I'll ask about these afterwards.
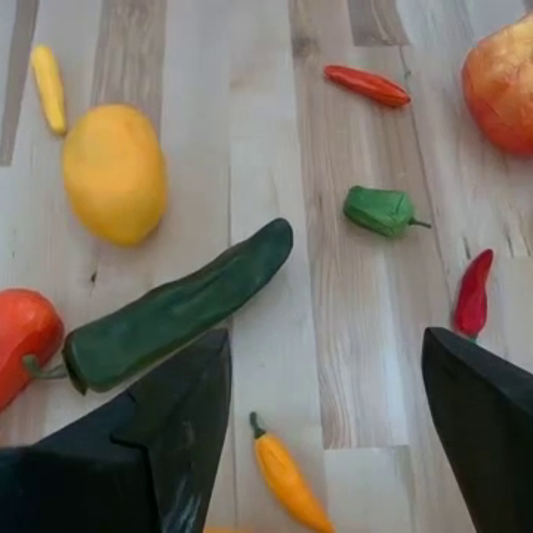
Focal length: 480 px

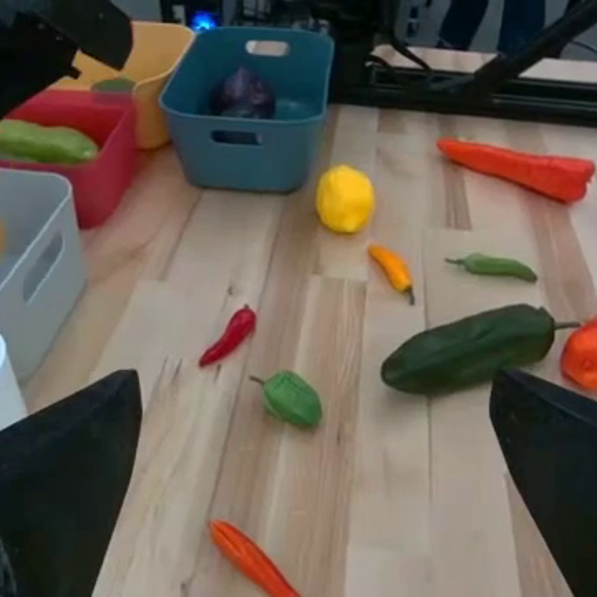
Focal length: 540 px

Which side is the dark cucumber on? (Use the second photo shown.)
right

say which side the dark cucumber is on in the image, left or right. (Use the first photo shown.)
left

